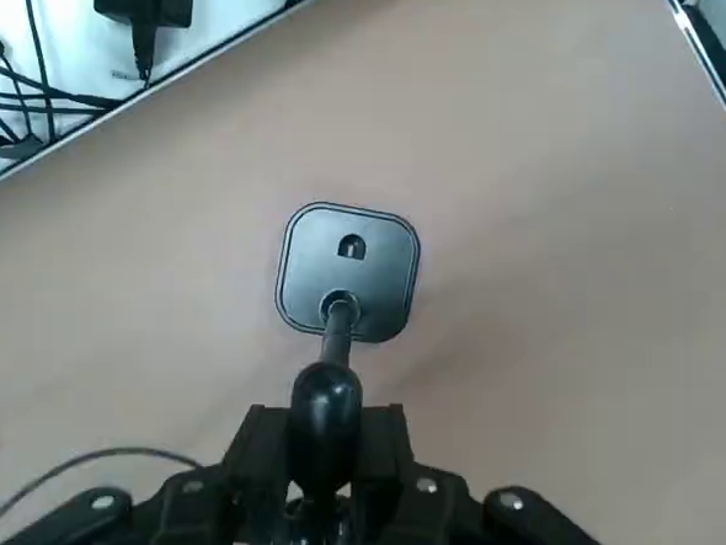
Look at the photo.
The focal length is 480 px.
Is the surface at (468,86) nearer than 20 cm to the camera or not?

nope

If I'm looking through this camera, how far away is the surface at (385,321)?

43.7 cm

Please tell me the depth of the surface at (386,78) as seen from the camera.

45.3 cm

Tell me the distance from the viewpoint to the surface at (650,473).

46.2 cm

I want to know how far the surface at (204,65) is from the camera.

44.9 cm

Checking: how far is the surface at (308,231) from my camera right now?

43.4 cm

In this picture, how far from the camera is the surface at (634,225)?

46.0 cm

